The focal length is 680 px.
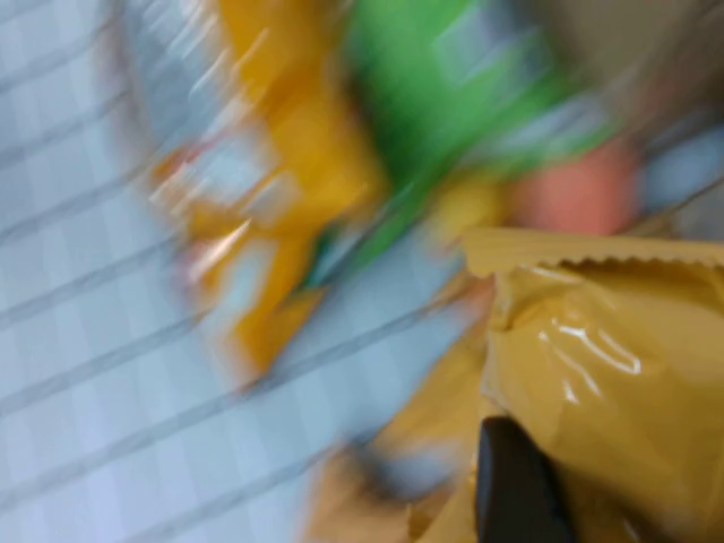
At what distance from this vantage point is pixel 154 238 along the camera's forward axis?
42.4 cm

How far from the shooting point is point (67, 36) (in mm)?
465

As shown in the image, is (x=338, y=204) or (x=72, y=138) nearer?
(x=338, y=204)

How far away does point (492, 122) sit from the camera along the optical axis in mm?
341

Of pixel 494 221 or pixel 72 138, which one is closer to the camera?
pixel 494 221

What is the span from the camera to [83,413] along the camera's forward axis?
0.394 m

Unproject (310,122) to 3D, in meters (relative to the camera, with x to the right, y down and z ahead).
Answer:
(-0.026, -0.088, 0.369)

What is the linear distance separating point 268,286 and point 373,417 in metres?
0.094

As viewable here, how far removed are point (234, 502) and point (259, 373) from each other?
71 millimetres

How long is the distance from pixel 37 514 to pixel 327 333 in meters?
0.188

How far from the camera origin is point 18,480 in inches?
15.27

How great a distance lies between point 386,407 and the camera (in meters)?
0.384

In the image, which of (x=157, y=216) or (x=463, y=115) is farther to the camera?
(x=157, y=216)

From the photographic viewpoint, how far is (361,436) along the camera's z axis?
381mm

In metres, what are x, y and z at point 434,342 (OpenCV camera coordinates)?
(0.043, 0.032, 0.392)

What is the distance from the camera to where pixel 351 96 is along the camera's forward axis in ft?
1.229

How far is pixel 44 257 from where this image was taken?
0.423 meters

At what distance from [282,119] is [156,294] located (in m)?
0.132

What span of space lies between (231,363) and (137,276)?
81 mm

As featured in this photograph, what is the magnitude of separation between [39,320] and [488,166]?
276 millimetres

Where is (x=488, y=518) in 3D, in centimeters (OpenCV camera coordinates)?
(1.5, 2.8, 8.3)
